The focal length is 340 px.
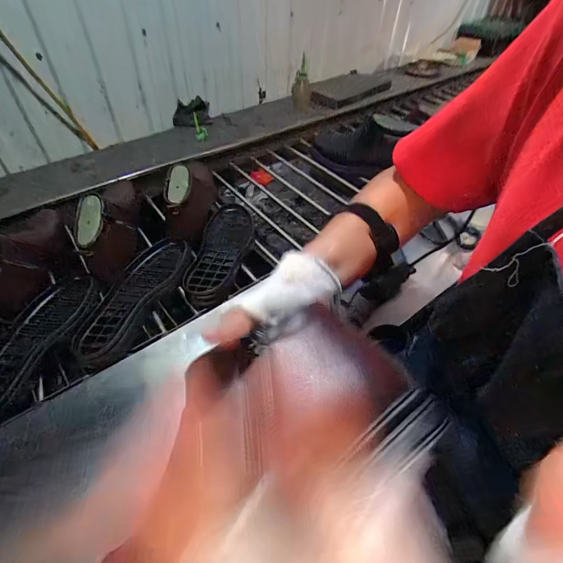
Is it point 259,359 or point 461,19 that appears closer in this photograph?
point 259,359

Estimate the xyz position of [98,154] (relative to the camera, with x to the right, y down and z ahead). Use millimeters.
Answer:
(-496, -346, 919)

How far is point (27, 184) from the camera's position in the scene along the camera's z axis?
86.8 cm

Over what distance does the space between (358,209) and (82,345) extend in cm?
47.5

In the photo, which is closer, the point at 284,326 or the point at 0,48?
the point at 284,326

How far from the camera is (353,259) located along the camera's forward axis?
0.355 m

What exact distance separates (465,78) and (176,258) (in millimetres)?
1324

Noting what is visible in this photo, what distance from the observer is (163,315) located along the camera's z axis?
0.615 metres

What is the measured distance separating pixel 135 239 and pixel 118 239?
4.2 cm

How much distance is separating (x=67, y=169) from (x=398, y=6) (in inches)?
49.67

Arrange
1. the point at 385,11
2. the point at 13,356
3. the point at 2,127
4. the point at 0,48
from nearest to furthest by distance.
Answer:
the point at 13,356 < the point at 0,48 < the point at 2,127 < the point at 385,11

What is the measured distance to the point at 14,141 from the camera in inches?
33.88

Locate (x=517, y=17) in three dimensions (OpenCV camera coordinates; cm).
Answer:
(104.0, -116.6, 149.4)

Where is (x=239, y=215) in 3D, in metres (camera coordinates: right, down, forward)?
(-0.098, -0.153, 0.782)

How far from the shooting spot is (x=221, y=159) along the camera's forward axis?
0.931 metres

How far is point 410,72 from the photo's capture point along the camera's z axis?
49.21 inches

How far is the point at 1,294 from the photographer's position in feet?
1.885

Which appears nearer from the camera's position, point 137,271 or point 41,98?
point 137,271

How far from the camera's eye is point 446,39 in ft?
4.557

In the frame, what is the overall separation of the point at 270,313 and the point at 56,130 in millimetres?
980

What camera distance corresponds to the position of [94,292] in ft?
1.993

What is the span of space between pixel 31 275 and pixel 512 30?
2.047m

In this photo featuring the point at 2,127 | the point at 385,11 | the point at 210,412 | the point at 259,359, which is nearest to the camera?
the point at 210,412
